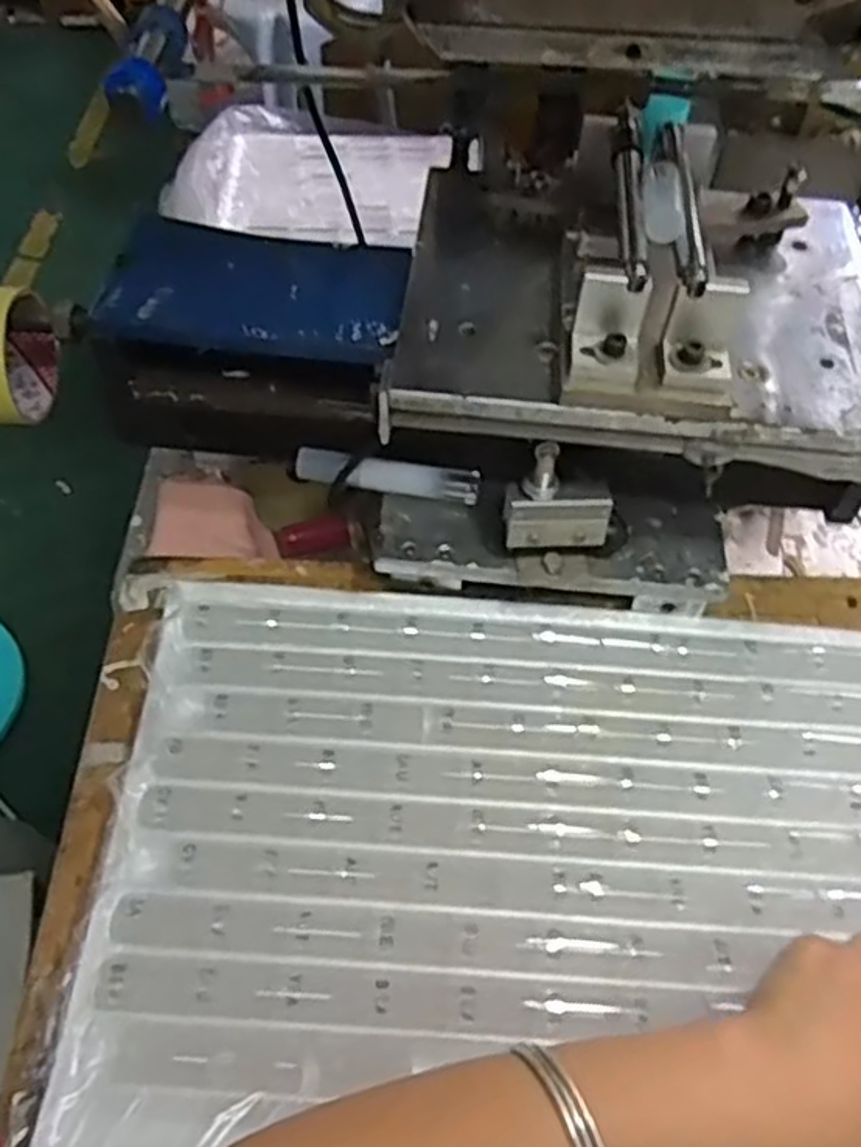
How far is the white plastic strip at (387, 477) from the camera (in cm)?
53.3
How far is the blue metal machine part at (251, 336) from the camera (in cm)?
53.6
